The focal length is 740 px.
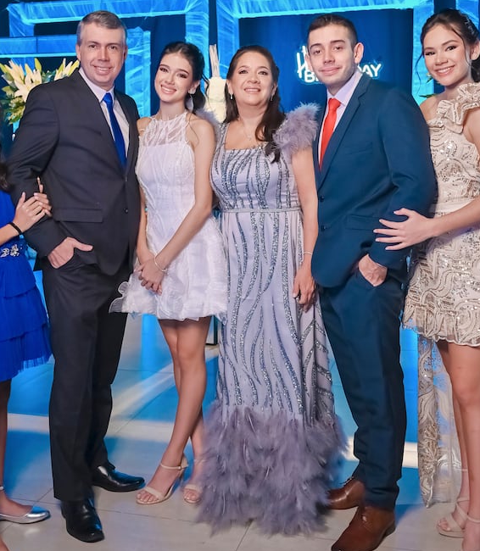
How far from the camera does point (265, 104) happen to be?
102 inches

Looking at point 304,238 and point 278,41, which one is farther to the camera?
point 278,41

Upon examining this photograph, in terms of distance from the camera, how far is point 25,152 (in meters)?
2.46

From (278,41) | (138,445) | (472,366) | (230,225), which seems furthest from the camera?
(278,41)

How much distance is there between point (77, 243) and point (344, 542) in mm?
1328

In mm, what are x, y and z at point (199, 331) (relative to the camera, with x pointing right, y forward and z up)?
(-152, 2788, -213)

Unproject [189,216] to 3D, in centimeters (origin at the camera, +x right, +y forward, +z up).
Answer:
(-18, 265, 21)

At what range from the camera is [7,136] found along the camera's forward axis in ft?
30.4

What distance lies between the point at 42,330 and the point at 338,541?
120 cm

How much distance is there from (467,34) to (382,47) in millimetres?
6095

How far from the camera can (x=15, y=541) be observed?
251 cm

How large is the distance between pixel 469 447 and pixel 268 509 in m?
0.72

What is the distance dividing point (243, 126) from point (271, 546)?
1443 mm

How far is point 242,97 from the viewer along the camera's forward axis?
8.36ft

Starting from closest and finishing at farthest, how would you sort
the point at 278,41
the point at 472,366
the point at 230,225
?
the point at 472,366 → the point at 230,225 → the point at 278,41

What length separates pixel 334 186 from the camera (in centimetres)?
237

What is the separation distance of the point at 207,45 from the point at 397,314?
18.6ft

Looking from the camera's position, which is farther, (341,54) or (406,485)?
(406,485)

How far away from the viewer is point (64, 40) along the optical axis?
746cm

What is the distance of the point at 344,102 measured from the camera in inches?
94.3

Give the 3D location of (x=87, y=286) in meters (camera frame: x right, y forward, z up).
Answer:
(-0.54, 2.60, -0.04)

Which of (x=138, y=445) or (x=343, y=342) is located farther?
(x=138, y=445)

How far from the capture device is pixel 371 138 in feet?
7.52
